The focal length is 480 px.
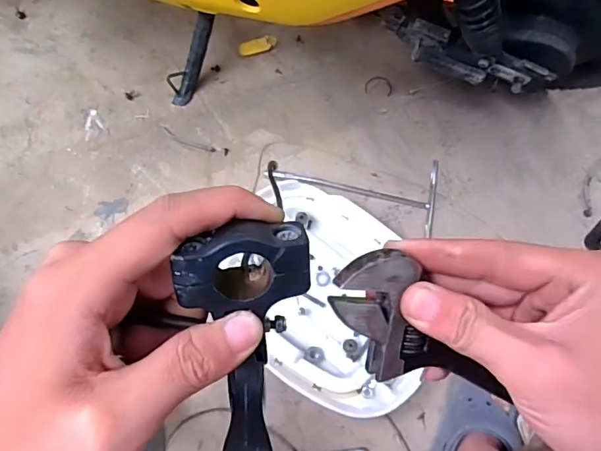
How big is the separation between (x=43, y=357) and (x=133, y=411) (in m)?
0.03

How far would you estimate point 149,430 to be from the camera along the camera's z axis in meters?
0.16

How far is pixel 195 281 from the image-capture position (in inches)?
6.77

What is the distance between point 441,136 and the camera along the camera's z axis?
844mm

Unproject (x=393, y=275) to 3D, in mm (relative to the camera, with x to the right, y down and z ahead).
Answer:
(39, 21, 200)

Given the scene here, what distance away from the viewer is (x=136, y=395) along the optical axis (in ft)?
0.52

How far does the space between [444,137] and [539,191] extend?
179 mm

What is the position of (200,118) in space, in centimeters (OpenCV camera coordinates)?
(-17.6, -18.7, 84.3)

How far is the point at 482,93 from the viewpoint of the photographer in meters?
0.87

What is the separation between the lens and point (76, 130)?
2.725 feet

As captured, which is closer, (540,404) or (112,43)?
(540,404)

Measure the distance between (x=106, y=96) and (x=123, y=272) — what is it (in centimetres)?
79.4

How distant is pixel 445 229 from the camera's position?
76.8 cm

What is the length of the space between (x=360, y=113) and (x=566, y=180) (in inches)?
14.21

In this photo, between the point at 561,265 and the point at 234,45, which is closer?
the point at 561,265

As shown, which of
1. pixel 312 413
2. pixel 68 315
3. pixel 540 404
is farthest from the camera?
pixel 312 413

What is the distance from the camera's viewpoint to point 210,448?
0.66 metres

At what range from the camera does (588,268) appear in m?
0.19

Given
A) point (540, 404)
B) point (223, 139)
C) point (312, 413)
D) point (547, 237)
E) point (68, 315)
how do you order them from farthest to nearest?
point (223, 139) > point (547, 237) > point (312, 413) > point (540, 404) > point (68, 315)

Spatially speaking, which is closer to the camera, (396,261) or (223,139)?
(396,261)

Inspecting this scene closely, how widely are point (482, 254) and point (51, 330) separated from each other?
164 millimetres

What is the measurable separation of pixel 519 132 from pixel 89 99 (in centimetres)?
75.9

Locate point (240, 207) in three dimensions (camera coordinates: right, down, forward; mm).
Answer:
(-22, -7, 174)
